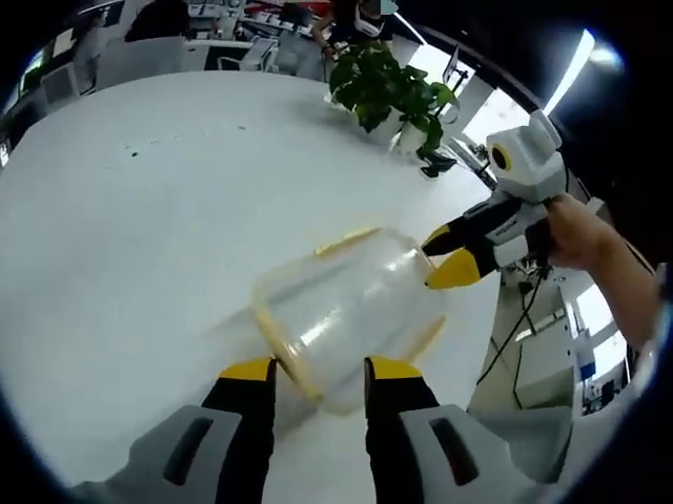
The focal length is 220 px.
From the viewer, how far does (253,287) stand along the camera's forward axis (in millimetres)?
205

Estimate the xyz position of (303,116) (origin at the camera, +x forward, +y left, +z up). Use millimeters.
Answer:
(500, 74, 364)

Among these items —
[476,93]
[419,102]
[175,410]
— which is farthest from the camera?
[476,93]

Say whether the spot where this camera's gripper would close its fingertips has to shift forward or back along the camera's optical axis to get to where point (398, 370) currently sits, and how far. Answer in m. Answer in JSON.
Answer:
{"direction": "back", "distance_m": 0.033}

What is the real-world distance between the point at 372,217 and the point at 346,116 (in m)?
0.502

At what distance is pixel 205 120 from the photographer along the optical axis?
0.332 m

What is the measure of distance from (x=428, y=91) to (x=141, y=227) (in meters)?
0.658

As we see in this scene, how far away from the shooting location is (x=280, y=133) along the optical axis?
15.49 inches

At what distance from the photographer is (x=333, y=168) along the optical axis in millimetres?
390

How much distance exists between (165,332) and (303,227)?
0.198m

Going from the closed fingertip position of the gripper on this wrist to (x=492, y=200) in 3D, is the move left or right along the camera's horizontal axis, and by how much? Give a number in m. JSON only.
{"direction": "right", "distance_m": 0.186}

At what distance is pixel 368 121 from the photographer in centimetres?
52.9

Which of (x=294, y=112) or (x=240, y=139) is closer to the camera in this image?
(x=240, y=139)

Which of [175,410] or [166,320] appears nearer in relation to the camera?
[175,410]

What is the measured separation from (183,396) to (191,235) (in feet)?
0.522

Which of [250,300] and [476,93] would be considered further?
[476,93]

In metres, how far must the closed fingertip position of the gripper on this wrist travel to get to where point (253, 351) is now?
0.086

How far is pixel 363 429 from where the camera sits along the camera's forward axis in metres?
0.162

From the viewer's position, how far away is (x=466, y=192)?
0.761 metres

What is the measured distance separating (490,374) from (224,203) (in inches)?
84.99

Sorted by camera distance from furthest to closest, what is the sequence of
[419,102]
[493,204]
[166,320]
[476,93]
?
1. [476,93]
2. [419,102]
3. [493,204]
4. [166,320]

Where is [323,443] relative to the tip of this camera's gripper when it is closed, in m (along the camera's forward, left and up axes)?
(0.019, 0.005, -0.115)

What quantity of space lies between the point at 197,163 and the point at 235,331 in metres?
0.244

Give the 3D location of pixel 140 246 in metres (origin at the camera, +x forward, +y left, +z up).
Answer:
(0.167, 0.198, 0.009)

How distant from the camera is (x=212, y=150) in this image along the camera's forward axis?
28.9 centimetres

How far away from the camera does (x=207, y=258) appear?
0.198 meters

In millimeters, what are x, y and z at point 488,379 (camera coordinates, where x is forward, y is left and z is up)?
(1305, -1324, -1053)
